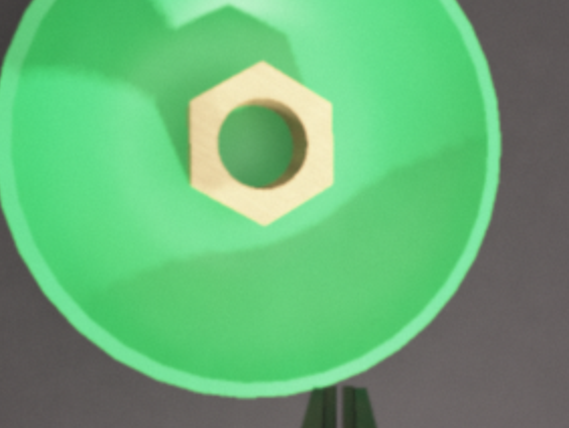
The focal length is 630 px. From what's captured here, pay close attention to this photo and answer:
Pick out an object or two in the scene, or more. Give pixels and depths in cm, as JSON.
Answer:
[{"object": "bowl", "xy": [128, 142], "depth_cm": 15.3}, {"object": "nut", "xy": [295, 116], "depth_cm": 14.7}]

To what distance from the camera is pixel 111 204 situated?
151mm

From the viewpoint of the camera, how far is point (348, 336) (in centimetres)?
15.1

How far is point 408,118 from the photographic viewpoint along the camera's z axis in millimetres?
161

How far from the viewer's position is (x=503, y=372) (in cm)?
18.4

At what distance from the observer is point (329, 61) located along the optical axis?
0.531ft

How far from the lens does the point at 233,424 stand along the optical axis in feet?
0.554

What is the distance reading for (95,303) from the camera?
0.137 metres

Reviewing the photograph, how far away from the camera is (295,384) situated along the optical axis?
142mm
